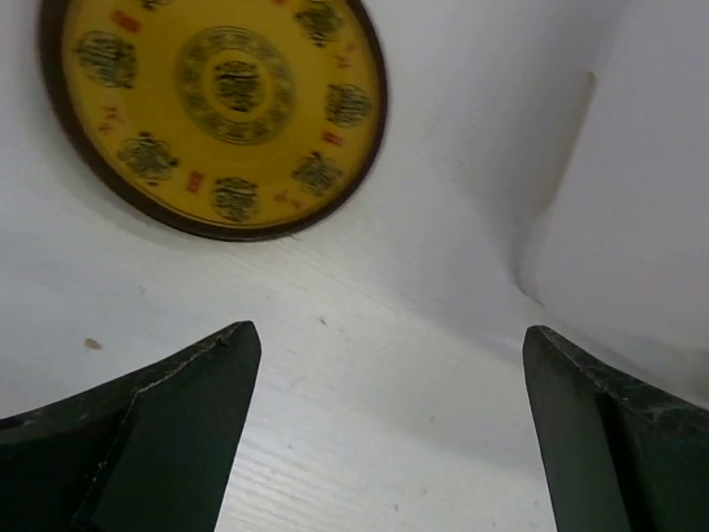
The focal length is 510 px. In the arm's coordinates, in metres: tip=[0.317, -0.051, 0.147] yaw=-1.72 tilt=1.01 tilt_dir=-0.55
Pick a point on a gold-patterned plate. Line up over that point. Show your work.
Gold-patterned plate: at (217, 87)
Going straight down, the gripper lands at: (264, 313)
Offset right in the image ~ -0.025 m
Offset up in the image ~ 0.106 m
Image right, in the arm's axes = (cos(yaw), sin(yaw)) = (cos(-1.72), sin(-1.72)) = (-0.149, -0.989)
Image up, in the arm's axes = (-sin(yaw), cos(yaw)) = (0.989, -0.149)
Move = offset right * image right + offset up * image up = -0.025 * (-0.149, -0.989) + 0.106 * (0.989, -0.149) = (0.109, 0.009) m
Target = tip + move = (0.317, -0.051) + (0.109, 0.009) = (0.426, -0.042) m
Length of the move = sqrt(0.109**2 + 0.009**2) = 0.109 m
Lined up already (within 0.02 m)? 0.109 >= 0.02, so no
